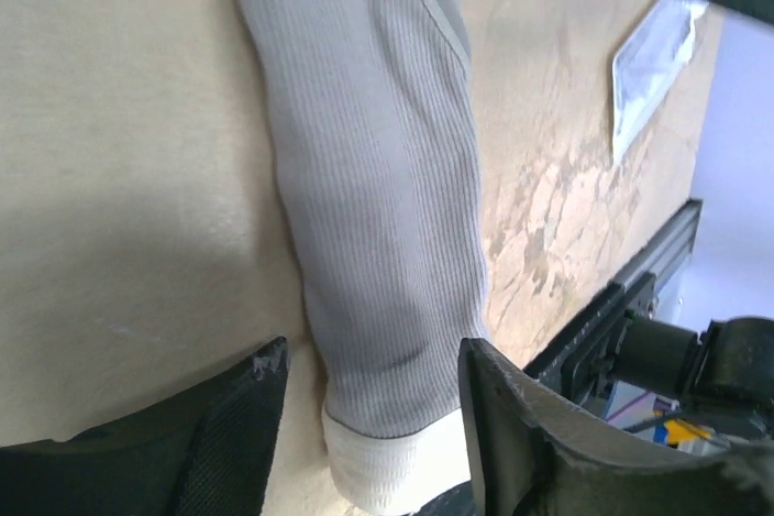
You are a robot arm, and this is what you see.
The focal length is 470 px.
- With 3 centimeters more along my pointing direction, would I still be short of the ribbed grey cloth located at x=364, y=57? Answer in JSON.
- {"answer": true}
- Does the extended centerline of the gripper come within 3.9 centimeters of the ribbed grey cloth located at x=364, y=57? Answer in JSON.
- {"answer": false}
